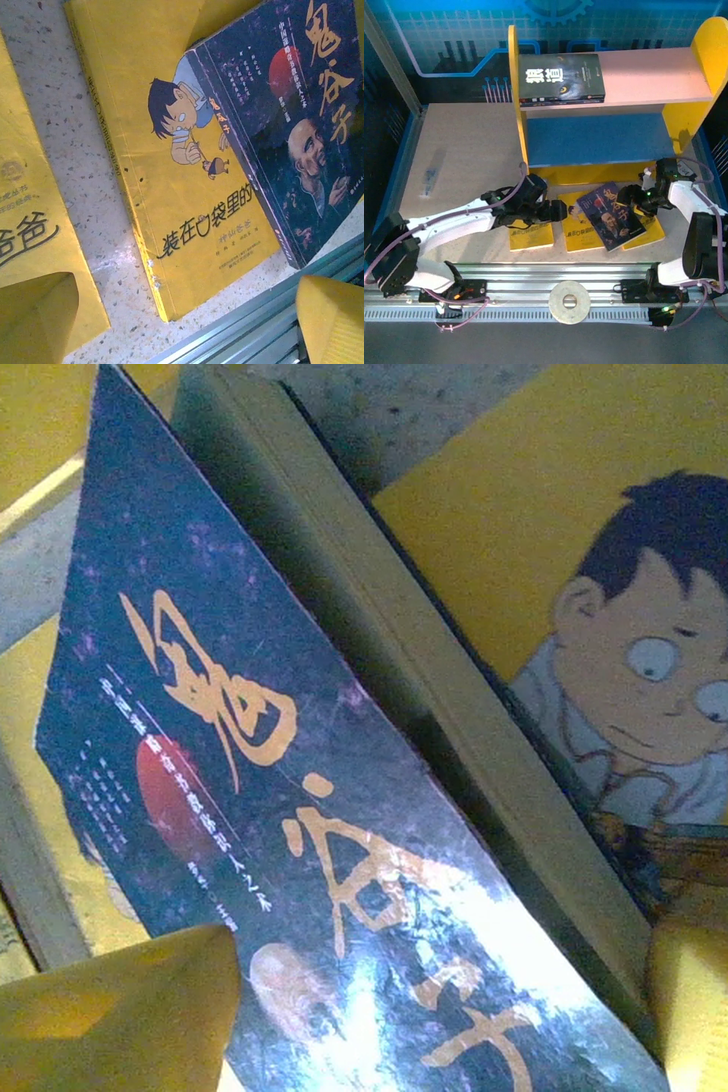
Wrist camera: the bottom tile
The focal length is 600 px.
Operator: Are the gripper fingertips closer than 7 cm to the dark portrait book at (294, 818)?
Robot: Yes.
